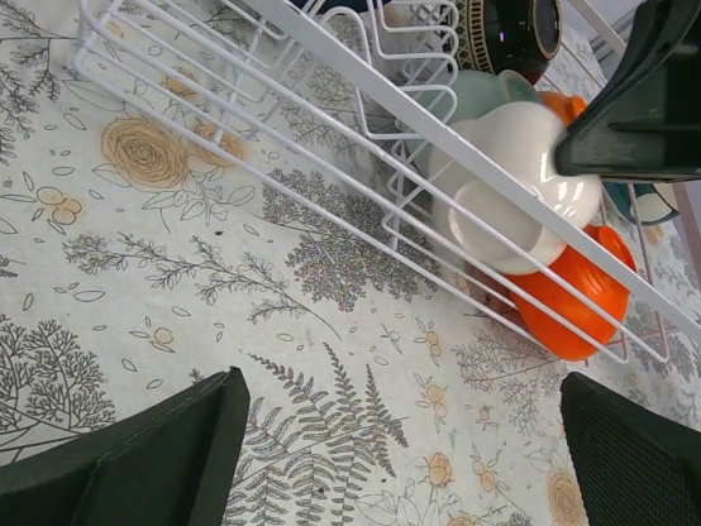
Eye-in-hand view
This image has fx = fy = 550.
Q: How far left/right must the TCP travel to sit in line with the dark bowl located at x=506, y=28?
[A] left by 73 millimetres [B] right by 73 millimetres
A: B
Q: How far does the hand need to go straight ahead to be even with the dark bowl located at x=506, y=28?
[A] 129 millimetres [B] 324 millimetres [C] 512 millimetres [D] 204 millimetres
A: B
